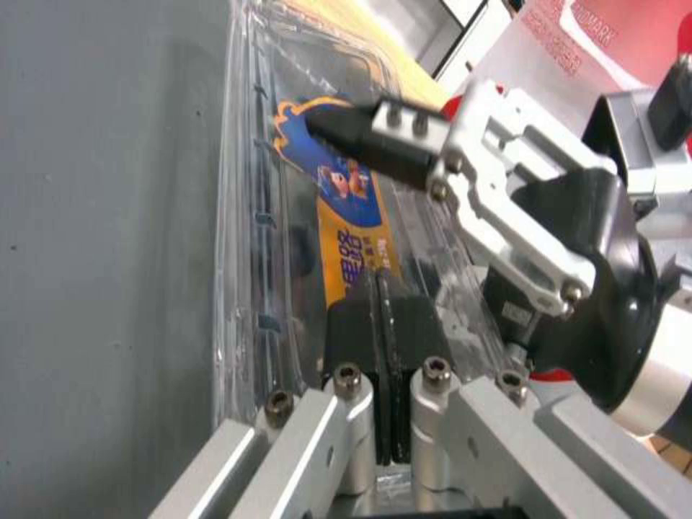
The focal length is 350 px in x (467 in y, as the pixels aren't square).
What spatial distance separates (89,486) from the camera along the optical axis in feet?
0.29

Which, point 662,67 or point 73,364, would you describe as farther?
point 662,67

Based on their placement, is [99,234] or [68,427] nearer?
[68,427]

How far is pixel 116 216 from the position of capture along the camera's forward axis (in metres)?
0.13

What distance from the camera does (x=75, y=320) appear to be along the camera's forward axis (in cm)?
10.3

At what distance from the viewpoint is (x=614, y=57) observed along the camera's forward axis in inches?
9.94

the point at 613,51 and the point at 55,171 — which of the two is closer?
the point at 55,171

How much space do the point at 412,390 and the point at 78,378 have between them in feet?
0.30

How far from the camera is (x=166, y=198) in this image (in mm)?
145

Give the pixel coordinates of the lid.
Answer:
(338,209)

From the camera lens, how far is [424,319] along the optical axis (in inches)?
4.26

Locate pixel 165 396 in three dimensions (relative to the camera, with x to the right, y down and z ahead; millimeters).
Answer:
(-56, 32, 110)

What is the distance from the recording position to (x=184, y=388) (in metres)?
0.12

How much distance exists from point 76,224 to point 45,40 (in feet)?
0.24

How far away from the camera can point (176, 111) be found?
17.4cm

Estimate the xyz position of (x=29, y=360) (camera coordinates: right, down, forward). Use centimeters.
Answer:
(-8.3, 2.0, 9.2)

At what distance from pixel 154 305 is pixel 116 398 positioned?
0.03 meters
